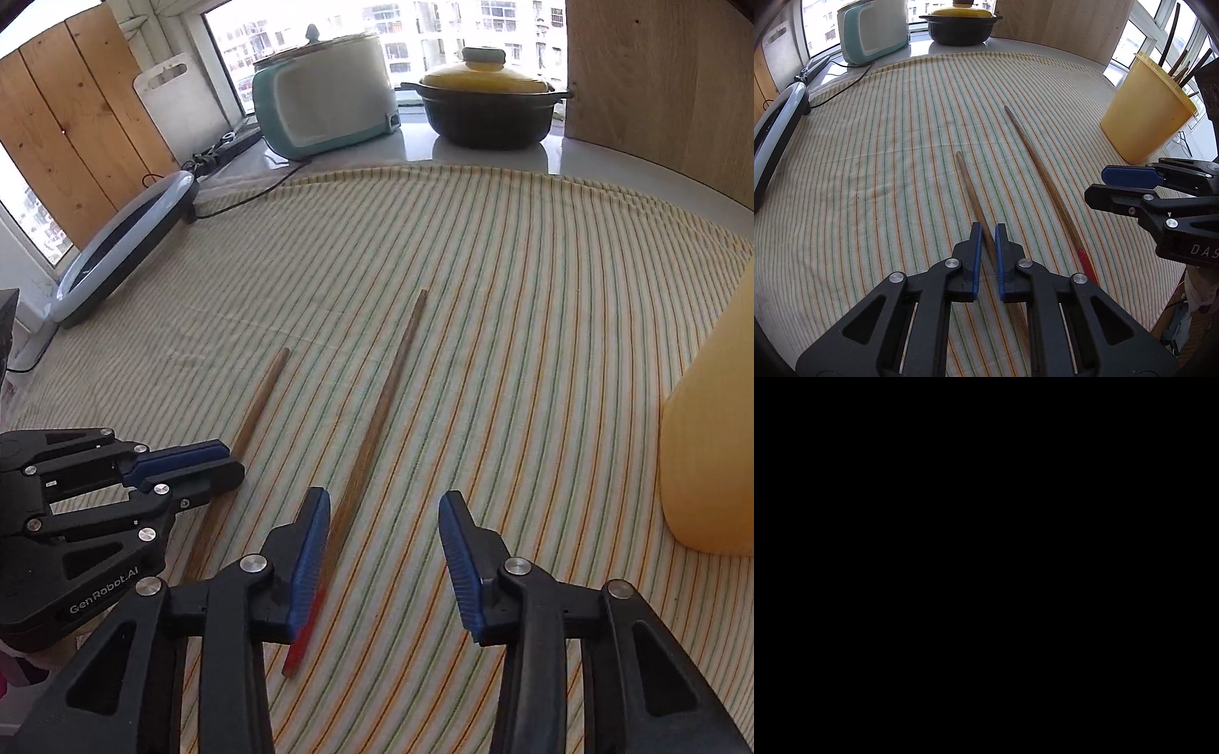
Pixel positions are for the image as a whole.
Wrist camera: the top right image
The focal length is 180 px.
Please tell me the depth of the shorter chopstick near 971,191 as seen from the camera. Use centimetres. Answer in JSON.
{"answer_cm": 14.3}
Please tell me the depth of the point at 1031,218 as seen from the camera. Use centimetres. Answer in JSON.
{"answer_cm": 14.0}
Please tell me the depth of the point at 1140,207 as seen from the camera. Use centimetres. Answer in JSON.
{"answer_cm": 7.6}
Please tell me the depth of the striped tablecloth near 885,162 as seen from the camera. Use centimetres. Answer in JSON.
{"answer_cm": 14.3}
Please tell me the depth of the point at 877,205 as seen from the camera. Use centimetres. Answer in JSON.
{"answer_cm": 12.3}
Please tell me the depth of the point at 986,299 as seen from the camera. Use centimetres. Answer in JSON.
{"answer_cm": 10.6}
